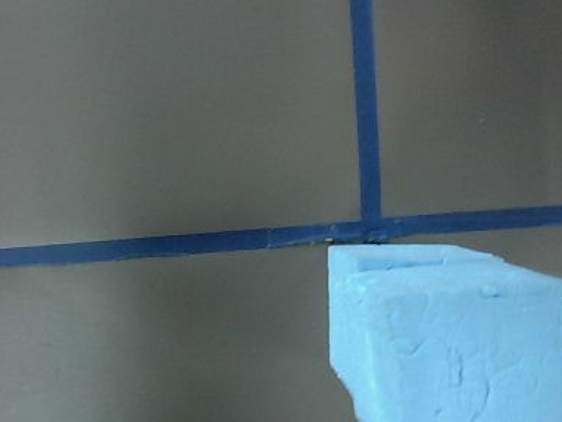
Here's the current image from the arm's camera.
Operator: The spot at pixel (458,141) — depth? Reply in plain English.
Robot: The camera sees the spot at pixel (458,141) at a depth of 12.0 in.
Operator: Where along the depth axis is the spot at pixel (269,235), counting from the camera? Reply in plain English.
Robot: From the look of it, the spot at pixel (269,235) is 12.0 in from the camera.
Operator: The spot at pixel (549,346) and the spot at pixel (317,41): how much farther off is the second one? Reply in plain English.
Robot: Behind the spot at pixel (549,346), at a greater camera distance, sits the spot at pixel (317,41), by 3.3 in.
Operator: Depth check: which is nearer the camera, the spot at pixel (274,399) or the spot at pixel (418,371)? Reply in plain English.
Robot: Between the spot at pixel (418,371) and the spot at pixel (274,399), the nearer to the camera turns out to be the spot at pixel (418,371).
Operator: distance from camera to the spot at pixel (172,327)? Reply in plain English.
Robot: The distance between the lens and the spot at pixel (172,327) is 12.1 in.
Operator: Can you measure the spot at pixel (418,371) to the spot at pixel (172,327)? Reply in plain English.
Robot: Between the spot at pixel (418,371) and the spot at pixel (172,327), the distance is 5.2 in.
